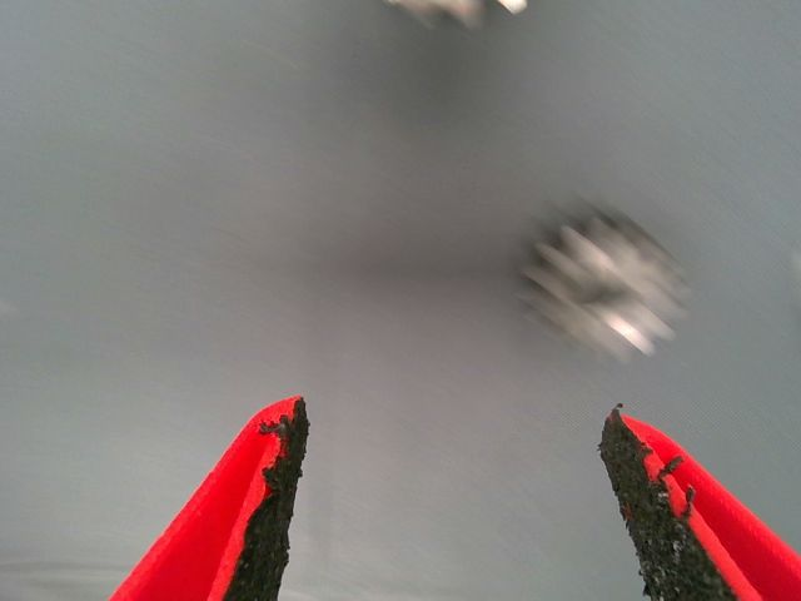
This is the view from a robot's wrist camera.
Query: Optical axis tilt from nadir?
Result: 31°
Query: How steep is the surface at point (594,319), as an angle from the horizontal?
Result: 1°
